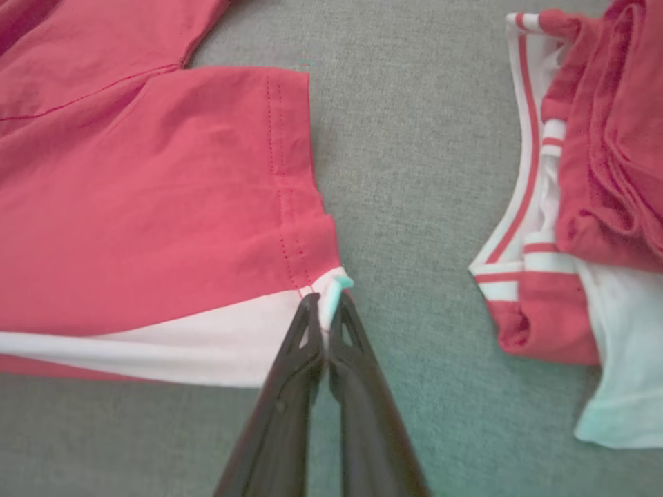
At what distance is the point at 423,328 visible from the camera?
0.466 ft

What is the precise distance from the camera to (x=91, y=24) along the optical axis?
22.4 centimetres

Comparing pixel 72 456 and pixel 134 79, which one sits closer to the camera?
pixel 72 456

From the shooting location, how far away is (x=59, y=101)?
0.199 m

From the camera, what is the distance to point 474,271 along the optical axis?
0.473ft

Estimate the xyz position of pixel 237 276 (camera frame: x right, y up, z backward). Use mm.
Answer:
(-39, -12, -141)

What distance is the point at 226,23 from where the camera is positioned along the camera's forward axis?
220mm

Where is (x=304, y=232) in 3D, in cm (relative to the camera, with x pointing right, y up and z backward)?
(-1.1, 0.6, -13.9)

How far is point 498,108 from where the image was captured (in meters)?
0.172

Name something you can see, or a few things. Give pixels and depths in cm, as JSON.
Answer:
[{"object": "leg hem", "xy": [286, 208], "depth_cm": 15.4}]

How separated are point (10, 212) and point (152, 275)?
0.100 metres

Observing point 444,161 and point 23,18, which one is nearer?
point 444,161

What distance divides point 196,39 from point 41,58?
105 millimetres

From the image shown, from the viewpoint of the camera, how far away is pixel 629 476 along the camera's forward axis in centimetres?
11.8

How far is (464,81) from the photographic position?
180 mm

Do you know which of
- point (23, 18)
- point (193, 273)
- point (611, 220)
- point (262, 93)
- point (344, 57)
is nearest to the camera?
point (611, 220)

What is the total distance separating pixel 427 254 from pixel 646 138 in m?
0.091

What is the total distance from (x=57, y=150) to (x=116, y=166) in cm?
4.3
